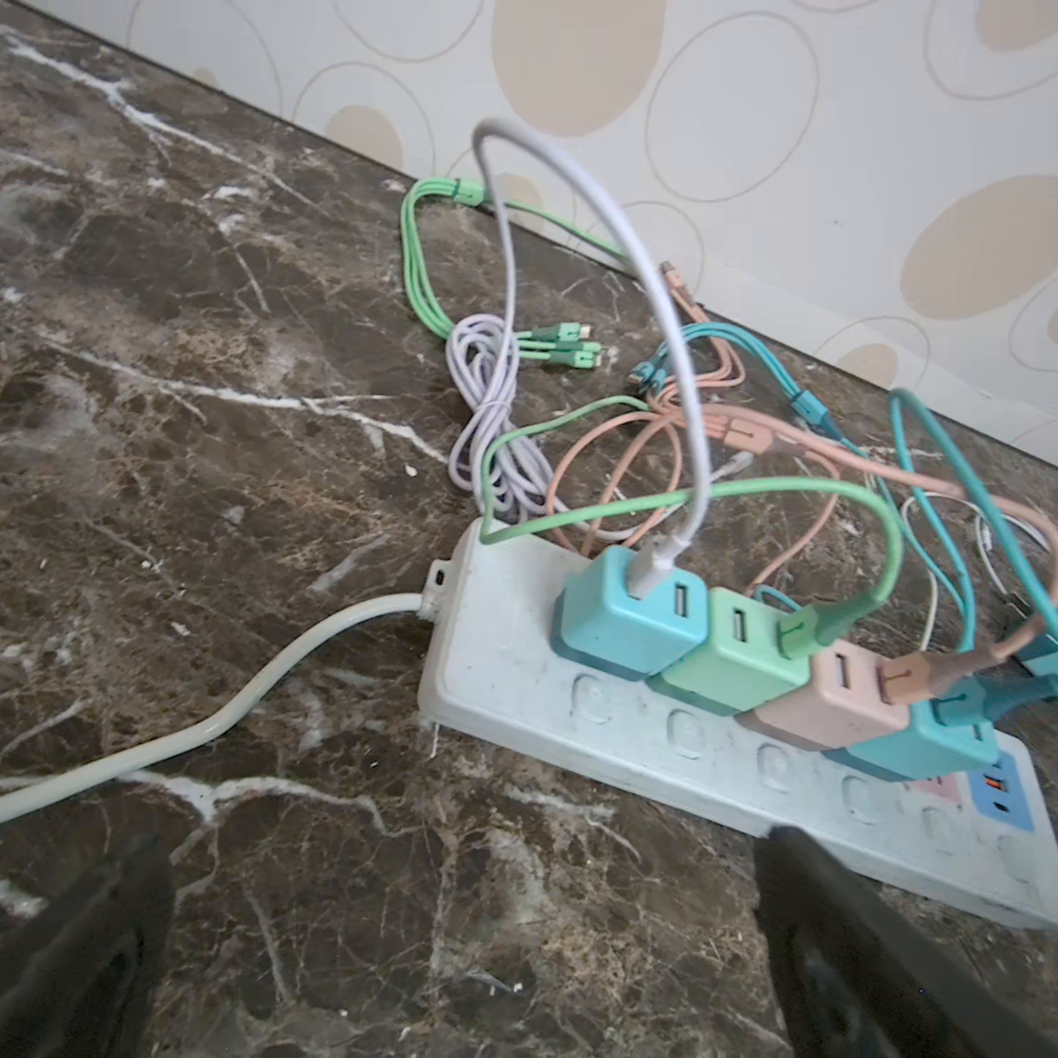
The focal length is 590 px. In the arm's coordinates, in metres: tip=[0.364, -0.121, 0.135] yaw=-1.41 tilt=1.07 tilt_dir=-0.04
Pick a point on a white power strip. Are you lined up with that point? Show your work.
White power strip: at (913, 835)
Going straight down, the gripper lands at: (325, 908)
Offset right in the image ≈ 0.235 m
Offset up in the image ≈ 0.023 m
Image right, in the arm's axes = (cos(yaw), sin(yaw)) = (cos(-1.41), sin(-1.41)) = (0.160, -0.987)
Image up, in the arm's axes = (-sin(yaw), cos(yaw)) = (0.987, 0.160)
Move = offset right × image right + offset up × image up = 0.235 × (0.160, -0.987) + 0.023 × (0.987, 0.160) = (0.060, -0.228) m
New position = tip + move = (0.364, -0.121) + (0.060, -0.228) = (0.424, -0.349) m
Distance to move = √(0.060² + (-0.228)²) = 0.236 m
Lined up (within 0.02 m)? 0.236 ≥ 0.02, so no
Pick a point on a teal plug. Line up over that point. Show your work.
Teal plug: at (620, 633)
Going straight down, the gripper lands at: (325, 908)
Offset right in the image ≈ 0.082 m
Offset up in the image ≈ 0.074 m
Image right, in the arm's axes = (cos(yaw), sin(yaw)) = (cos(-1.41), sin(-1.41)) = (0.160, -0.987)
Image up, in the arm's axes = (-sin(yaw), cos(yaw)) = (0.987, 0.160)
Move = offset right × image right + offset up × image up = 0.082 × (0.160, -0.987) + 0.074 × (0.987, 0.160) = (0.086, -0.069) m
New position = tip + move = (0.364, -0.121) + (0.086, -0.069) = (0.450, -0.190) m
Distance to move = √(0.086² + (-0.069)²) = 0.110 m
Lined up before the move (within 0.02 m)? 0.110 ≥ 0.02, so no
